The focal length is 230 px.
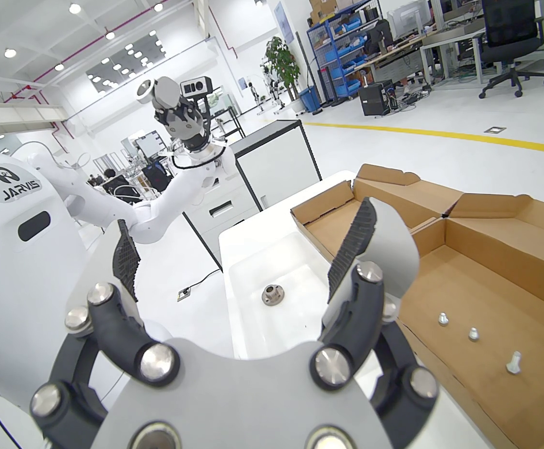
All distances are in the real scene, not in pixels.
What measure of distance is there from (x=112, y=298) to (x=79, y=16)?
683.2 cm

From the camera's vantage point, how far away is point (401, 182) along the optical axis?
2.687 ft

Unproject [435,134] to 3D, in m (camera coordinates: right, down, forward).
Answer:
(1.653, -0.909, 2.369)

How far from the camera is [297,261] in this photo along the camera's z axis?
2.102 feet

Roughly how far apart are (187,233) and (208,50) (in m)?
5.369

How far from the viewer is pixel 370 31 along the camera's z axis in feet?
11.292

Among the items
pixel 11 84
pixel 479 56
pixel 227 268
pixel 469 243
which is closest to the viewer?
pixel 469 243

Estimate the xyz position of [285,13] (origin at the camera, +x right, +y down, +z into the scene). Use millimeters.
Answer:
(277, -4122, 4161)

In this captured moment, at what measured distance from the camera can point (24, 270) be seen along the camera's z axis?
0.871ft

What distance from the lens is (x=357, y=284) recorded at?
76 millimetres

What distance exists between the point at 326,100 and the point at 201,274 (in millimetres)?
4729

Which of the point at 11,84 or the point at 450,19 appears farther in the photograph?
the point at 11,84

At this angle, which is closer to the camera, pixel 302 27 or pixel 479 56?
pixel 479 56

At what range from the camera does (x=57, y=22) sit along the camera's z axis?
3.677 m

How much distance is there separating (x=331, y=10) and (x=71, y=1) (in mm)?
4942

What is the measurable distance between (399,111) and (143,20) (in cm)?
638.3

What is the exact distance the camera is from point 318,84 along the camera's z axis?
4.823 m

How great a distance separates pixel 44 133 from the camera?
197.58 inches

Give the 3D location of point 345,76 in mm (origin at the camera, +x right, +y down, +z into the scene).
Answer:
(1473, -2994, 4581)

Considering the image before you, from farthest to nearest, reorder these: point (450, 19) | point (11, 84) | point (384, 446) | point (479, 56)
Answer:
point (11, 84), point (450, 19), point (479, 56), point (384, 446)

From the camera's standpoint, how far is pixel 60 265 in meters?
0.320

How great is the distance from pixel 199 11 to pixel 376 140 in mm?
5616

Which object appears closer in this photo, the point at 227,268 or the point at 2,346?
the point at 2,346
